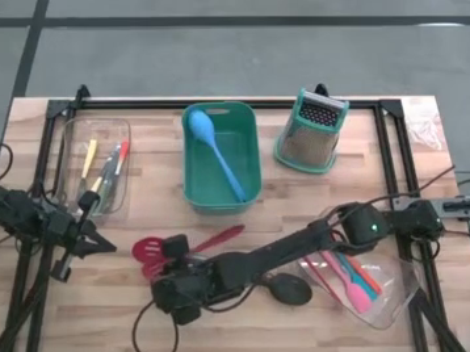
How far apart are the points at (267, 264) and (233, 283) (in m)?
0.070
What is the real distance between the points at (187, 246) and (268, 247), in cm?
22.4
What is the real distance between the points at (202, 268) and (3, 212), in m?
0.382
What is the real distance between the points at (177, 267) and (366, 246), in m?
0.393
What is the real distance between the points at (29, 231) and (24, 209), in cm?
8.8
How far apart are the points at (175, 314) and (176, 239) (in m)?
0.159
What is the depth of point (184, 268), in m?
0.881
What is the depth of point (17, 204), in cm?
77.3
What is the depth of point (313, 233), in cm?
71.8
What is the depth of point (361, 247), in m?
0.717
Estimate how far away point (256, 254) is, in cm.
75.2
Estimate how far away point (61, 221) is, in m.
0.784
